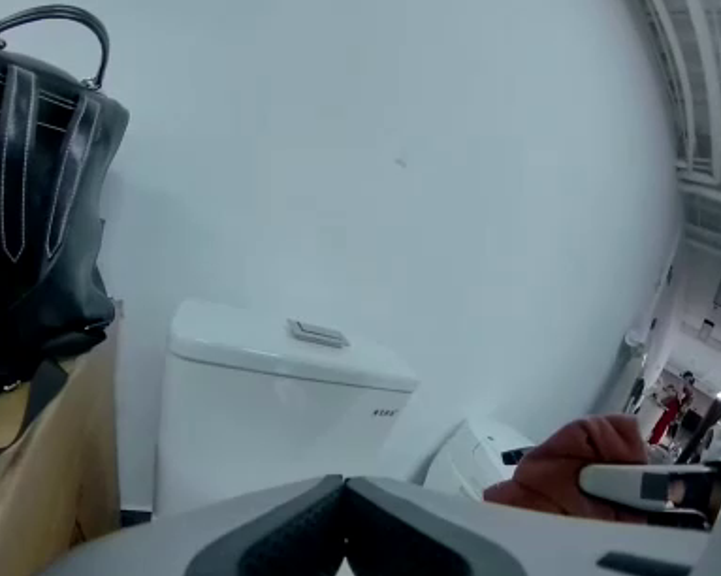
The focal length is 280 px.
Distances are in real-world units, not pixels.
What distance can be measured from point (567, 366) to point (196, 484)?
61.04 inches

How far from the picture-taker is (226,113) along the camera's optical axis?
15.44 inches

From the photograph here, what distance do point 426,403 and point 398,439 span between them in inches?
5.58

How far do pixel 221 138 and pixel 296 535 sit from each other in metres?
0.49

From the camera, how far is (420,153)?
555 mm

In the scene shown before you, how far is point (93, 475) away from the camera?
0.27m

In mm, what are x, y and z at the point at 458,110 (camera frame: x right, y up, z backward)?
(207, 384, -565)

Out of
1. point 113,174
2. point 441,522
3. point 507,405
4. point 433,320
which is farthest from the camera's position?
point 507,405

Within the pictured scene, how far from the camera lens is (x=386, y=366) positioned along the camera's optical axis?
403 mm

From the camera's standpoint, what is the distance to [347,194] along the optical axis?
51.2 cm

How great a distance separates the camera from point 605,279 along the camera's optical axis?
3.742 ft

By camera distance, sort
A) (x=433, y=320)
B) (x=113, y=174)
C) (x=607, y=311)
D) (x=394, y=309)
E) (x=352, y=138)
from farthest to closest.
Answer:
(x=607, y=311) → (x=433, y=320) → (x=394, y=309) → (x=352, y=138) → (x=113, y=174)

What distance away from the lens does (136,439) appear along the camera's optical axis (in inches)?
16.94

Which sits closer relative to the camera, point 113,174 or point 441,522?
point 441,522

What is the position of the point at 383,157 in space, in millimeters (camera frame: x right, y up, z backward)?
(43, 245, -523)

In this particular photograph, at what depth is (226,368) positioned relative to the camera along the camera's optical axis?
0.28 meters

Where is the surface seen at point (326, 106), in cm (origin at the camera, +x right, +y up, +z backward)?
(-5.3, 31.0, -45.5)

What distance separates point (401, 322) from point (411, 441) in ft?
1.42

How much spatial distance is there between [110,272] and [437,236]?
62.5 centimetres

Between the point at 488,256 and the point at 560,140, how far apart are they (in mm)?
453

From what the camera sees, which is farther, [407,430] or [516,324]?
[516,324]

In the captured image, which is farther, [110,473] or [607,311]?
[607,311]

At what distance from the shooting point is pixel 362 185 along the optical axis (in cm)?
52.0
